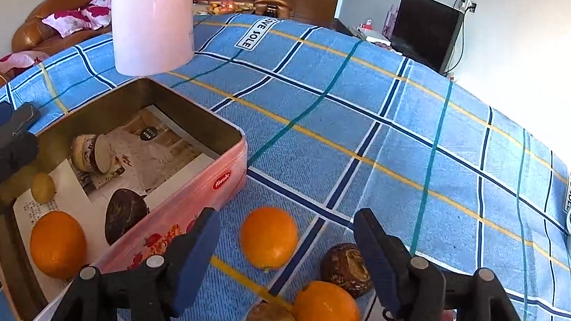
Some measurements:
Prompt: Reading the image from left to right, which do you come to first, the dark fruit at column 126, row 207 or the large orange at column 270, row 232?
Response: the dark fruit

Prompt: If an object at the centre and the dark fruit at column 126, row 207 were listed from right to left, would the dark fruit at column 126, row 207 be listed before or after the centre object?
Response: after

